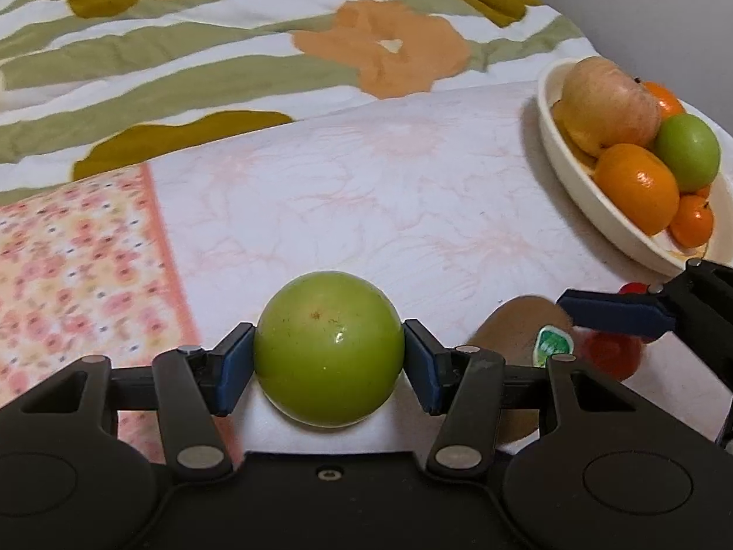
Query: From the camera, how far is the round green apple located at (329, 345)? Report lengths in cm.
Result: Approximately 12.8cm
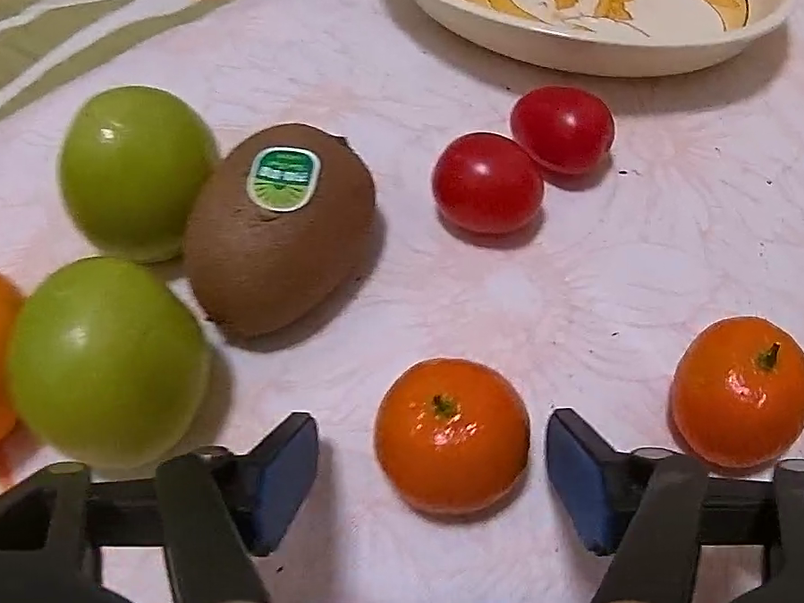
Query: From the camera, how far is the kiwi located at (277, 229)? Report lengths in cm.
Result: Approximately 17.0cm
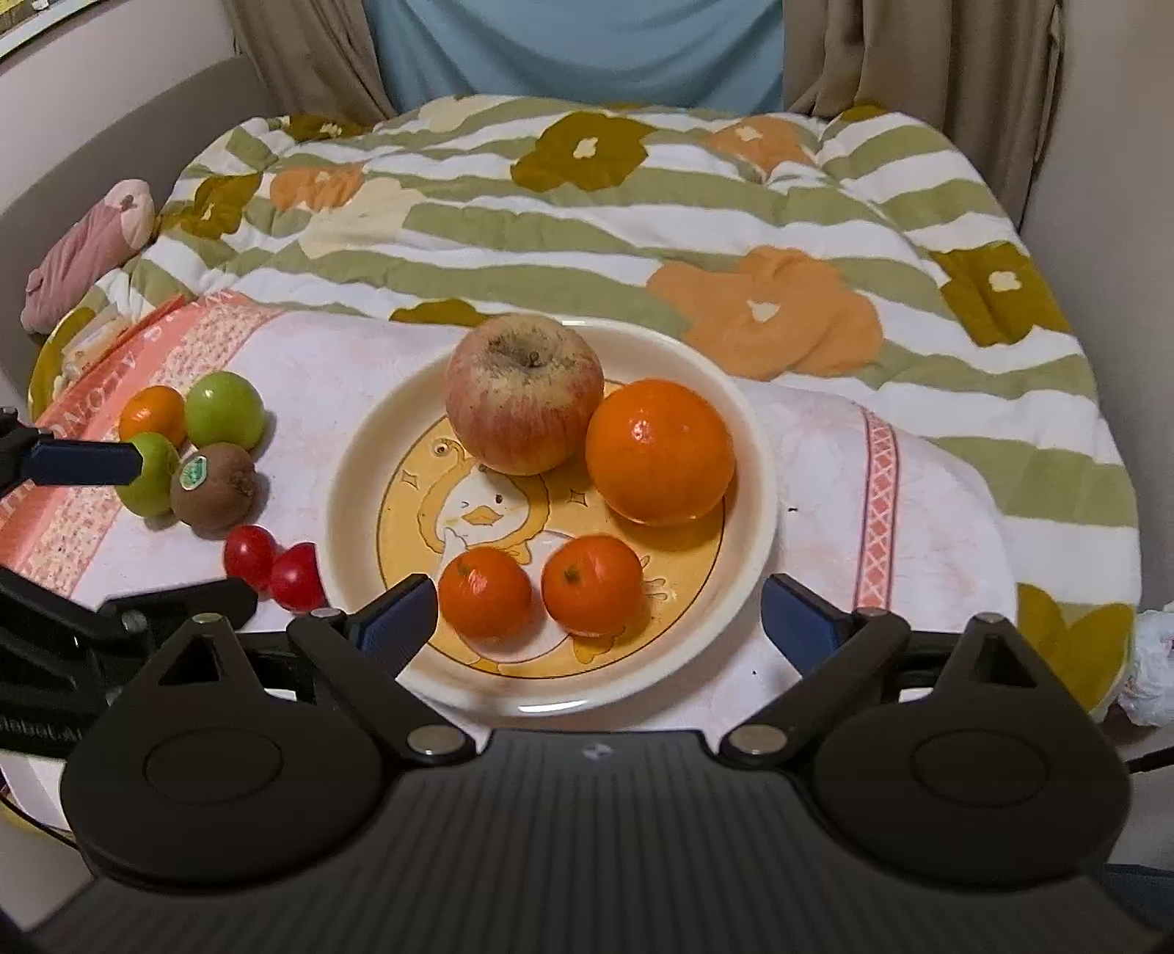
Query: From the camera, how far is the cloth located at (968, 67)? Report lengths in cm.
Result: Approximately 71.1cm
